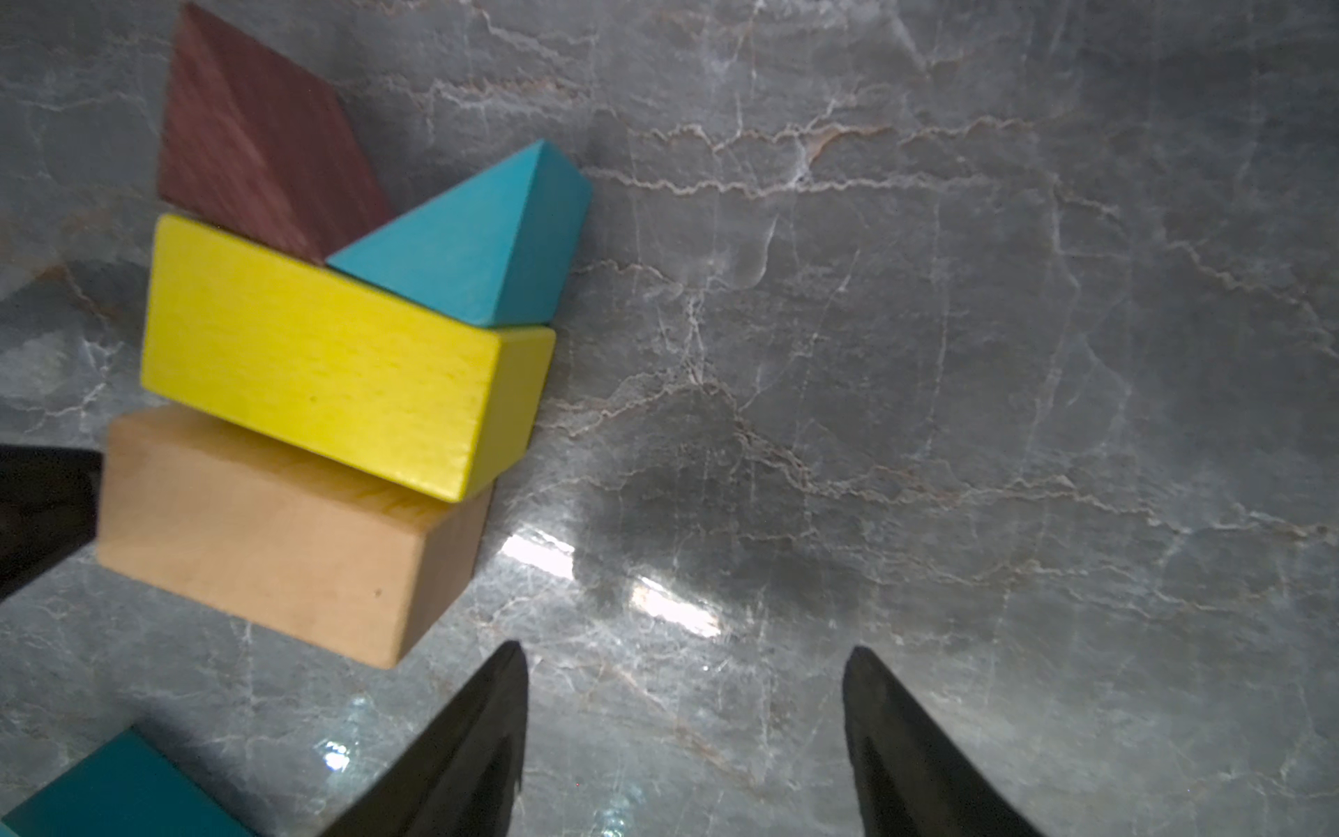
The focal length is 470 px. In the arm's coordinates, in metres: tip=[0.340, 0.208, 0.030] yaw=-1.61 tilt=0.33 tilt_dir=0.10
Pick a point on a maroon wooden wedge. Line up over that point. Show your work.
Maroon wooden wedge: pixel (253, 138)
Going straight down, the gripper lands at: (683, 616)
Offset right in the image ≈ -0.070 m
Offset up in the image ≈ 0.091 m
Image right, in the arm's axes = (cos(yaw), sin(yaw)) = (cos(-1.61), sin(-1.61)) = (-0.039, -0.999)
Image up, in the arm's axes = (-sin(yaw), cos(yaw)) = (0.999, -0.039)
Move = offset right × image right + offset up × image up = -0.070 × (-0.039, -0.999) + 0.091 × (0.999, -0.039) = (0.094, 0.066) m
New position = tip + move = (0.340, 0.208) + (0.094, 0.066) = (0.434, 0.274) m
Distance to move = √(0.094² + 0.066²) = 0.115 m
Lined up before the move (within 0.02 m)? 0.115 ≥ 0.02, so no
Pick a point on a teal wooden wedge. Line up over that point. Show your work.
Teal wooden wedge: pixel (471, 239)
Going straight down, the gripper lands at: (683, 616)
Offset right in the image ≈ -0.033 m
Offset up in the image ≈ 0.077 m
Image right, in the arm's axes = (cos(yaw), sin(yaw)) = (cos(-1.61), sin(-1.61)) = (-0.039, -0.999)
Image up, in the arm's axes = (-sin(yaw), cos(yaw)) = (0.999, -0.039)
Move = offset right × image right + offset up × image up = -0.033 × (-0.039, -0.999) + 0.077 × (0.999, -0.039) = (0.078, 0.030) m
New position = tip + move = (0.340, 0.208) + (0.078, 0.030) = (0.418, 0.238) m
Distance to move = √(0.078² + 0.030²) = 0.084 m
Lined up before the move (within 0.02 m)? 0.084 ≥ 0.02, so no
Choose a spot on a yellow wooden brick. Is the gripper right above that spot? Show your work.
Yellow wooden brick: pixel (326, 354)
Going straight down, the gripper lands at: (683, 616)
Offset right in the image ≈ -0.059 m
Offset up in the image ≈ 0.060 m
Image right, in the arm's axes = (cos(yaw), sin(yaw)) = (cos(-1.61), sin(-1.61)) = (-0.039, -0.999)
Image up, in the arm's axes = (-sin(yaw), cos(yaw)) = (0.999, -0.039)
Move = offset right × image right + offset up × image up = -0.059 × (-0.039, -0.999) + 0.060 × (0.999, -0.039) = (0.062, 0.057) m
New position = tip + move = (0.340, 0.208) + (0.062, 0.057) = (0.402, 0.265) m
Distance to move = √(0.062² + 0.057²) = 0.084 m
Lined up (within 0.02 m)? 0.084 ≥ 0.02, so no
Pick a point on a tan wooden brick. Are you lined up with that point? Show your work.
Tan wooden brick: pixel (267, 529)
Going straight down, the gripper lands at: (683, 616)
Offset right in the image ≈ -0.074 m
Offset up in the image ≈ 0.030 m
Image right, in the arm's axes = (cos(yaw), sin(yaw)) = (cos(-1.61), sin(-1.61)) = (-0.039, -0.999)
Image up, in the arm's axes = (-sin(yaw), cos(yaw)) = (0.999, -0.039)
Move = offset right × image right + offset up × image up = -0.074 × (-0.039, -0.999) + 0.030 × (0.999, -0.039) = (0.033, 0.073) m
New position = tip + move = (0.340, 0.208) + (0.033, 0.073) = (0.373, 0.281) m
Distance to move = √(0.033² + 0.073²) = 0.080 m
Lined up (within 0.02 m)? 0.080 ≥ 0.02, so no
